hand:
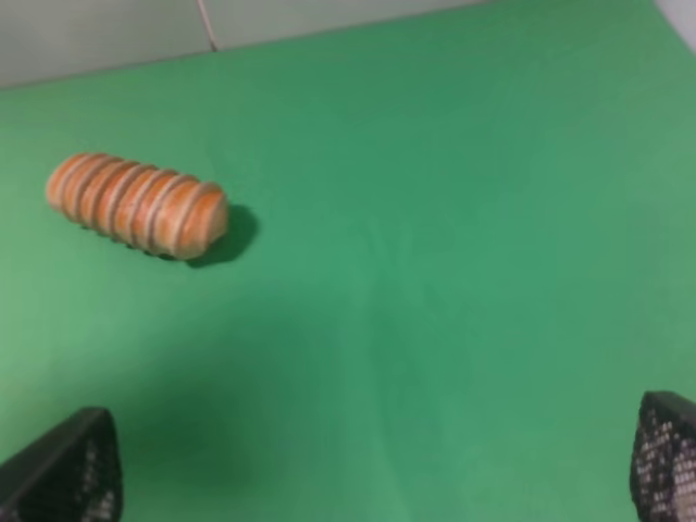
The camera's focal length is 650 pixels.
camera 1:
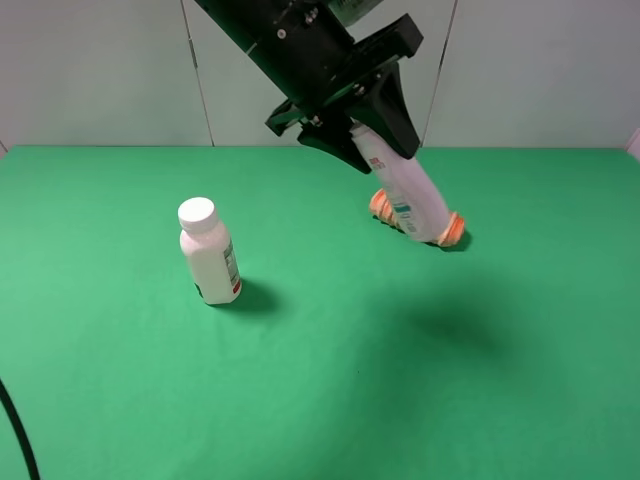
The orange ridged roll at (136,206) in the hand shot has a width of 6.0 cm.
